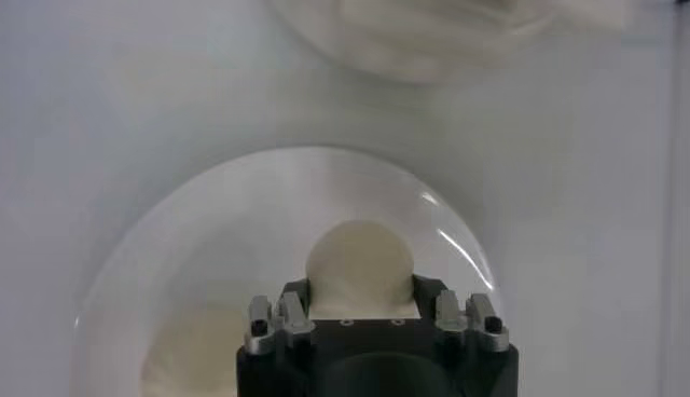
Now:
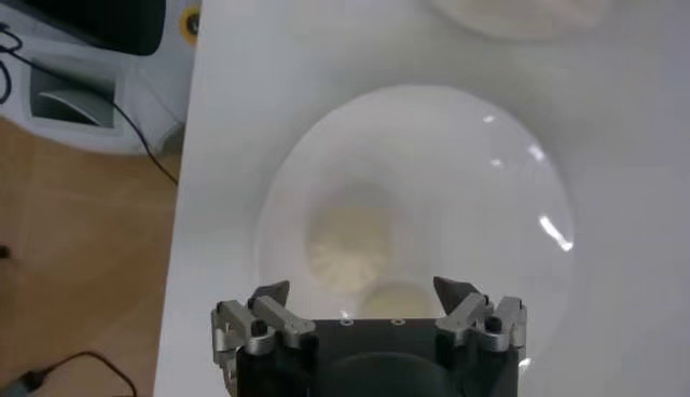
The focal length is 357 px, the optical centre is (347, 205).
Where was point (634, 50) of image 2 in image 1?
[556, 89]
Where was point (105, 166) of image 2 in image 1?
hidden
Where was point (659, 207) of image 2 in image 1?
[599, 266]
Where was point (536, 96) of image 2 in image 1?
[449, 148]
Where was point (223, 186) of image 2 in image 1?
[28, 296]
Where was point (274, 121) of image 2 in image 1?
[102, 202]
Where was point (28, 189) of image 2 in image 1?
out of view
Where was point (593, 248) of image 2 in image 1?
[530, 323]
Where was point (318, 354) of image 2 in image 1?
on the gripper
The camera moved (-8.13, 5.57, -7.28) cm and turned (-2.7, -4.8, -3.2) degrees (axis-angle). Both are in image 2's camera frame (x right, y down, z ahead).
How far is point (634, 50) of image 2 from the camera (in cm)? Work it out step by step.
Match in image 1: (556, 89)
Lens distortion: small
Corrected for the turn = (556, 89) rotated by (2.7, 4.8, 3.2) degrees = (610, 77)
Parallax in y = 77 - 50 = 27 px
Pixels from centre = 77 - 205 = -128 px
Depth = (focal length * move down - pixels from centre * move ahead) / parallax = (357 * 5.57 - (-128) * (-7.28)) / 27 = (1988.49 - 931.84) / 27 = 1056.65 / 27 = 39.1 cm
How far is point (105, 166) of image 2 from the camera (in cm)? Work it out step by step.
Match in image 1: hidden, so can't triangulate
Estimated depth ≈ 101.3 cm
